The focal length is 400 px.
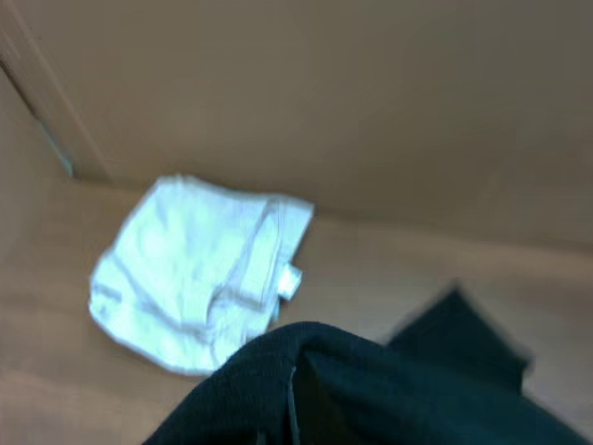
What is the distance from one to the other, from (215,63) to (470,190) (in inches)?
16.48

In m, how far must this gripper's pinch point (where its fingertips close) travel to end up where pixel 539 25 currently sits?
0.457

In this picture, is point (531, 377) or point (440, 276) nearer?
point (531, 377)

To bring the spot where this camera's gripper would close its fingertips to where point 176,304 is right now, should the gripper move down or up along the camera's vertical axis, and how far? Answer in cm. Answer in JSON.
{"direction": "down", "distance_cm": 7.8}

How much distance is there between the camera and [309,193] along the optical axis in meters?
0.706

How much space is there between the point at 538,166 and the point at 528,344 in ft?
0.867

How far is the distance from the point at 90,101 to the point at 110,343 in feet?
1.233

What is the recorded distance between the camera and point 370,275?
67.8 cm

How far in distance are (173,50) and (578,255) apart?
0.730m

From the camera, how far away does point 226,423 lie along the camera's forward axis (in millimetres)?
59

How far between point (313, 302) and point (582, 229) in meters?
0.451

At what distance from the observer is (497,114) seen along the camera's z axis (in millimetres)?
501

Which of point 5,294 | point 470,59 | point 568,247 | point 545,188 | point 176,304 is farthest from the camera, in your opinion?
point 568,247

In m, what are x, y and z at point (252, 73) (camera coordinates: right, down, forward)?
(-0.057, -0.192, 0.514)

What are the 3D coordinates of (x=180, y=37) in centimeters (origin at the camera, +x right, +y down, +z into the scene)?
(-14.3, -22.8, 48.9)

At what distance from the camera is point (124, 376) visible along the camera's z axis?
1.865ft

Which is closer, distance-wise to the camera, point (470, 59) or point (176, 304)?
point (470, 59)

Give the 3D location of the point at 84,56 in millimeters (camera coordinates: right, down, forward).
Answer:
(-295, -231, 543)

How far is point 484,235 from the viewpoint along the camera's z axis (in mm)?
716

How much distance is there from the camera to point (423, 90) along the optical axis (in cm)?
49.1

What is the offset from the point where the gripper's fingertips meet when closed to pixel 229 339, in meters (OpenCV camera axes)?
(-0.086, 0.123, 0.442)

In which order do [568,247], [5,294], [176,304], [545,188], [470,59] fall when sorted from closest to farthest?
[470,59], [176,304], [545,188], [5,294], [568,247]

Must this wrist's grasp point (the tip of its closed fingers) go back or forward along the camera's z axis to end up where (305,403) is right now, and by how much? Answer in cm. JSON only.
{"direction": "back", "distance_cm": 2.9}

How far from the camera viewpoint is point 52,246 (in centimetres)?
70.3

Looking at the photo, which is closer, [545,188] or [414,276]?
[545,188]

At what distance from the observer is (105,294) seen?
55.7 centimetres

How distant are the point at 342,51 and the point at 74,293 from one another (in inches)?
21.91
